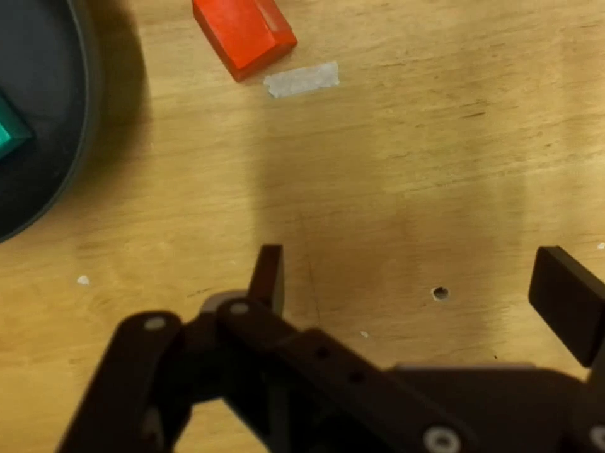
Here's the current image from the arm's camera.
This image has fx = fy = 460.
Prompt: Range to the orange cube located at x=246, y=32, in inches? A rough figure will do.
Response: 9in

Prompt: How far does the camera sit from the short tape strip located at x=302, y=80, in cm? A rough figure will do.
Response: 27cm

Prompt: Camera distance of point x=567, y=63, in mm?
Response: 260mm

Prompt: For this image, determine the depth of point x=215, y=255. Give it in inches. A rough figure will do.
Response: 12in

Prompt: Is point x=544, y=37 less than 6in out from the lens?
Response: No

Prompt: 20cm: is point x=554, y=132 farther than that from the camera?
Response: Yes

